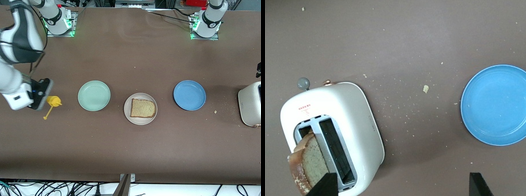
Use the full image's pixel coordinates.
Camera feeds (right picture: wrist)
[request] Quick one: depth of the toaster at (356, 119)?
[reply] 45.3 cm
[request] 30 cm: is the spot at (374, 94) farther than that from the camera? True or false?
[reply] true
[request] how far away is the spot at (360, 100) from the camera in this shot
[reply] 52.3 cm
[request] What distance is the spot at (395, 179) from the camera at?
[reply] 59.2 cm
